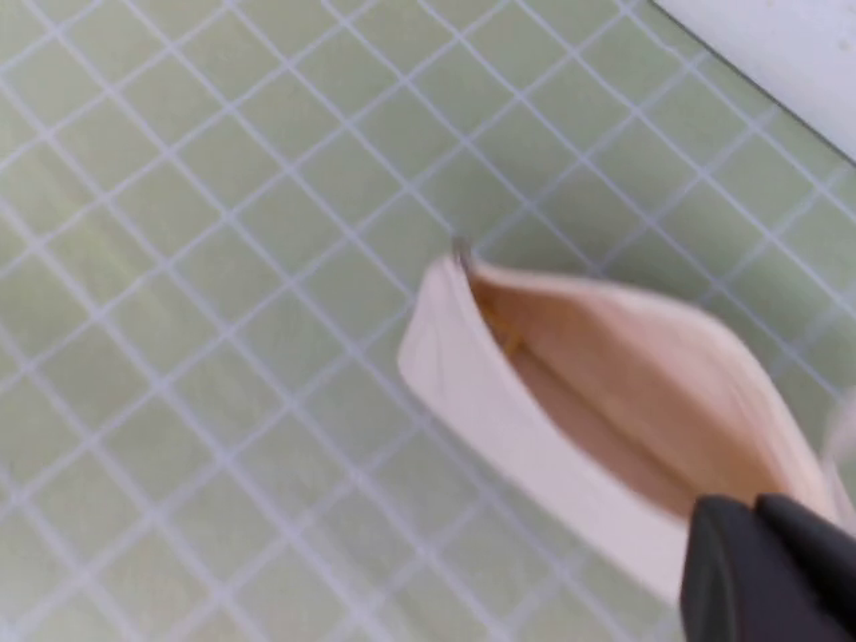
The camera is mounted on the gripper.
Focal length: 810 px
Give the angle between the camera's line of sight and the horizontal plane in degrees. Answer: 72
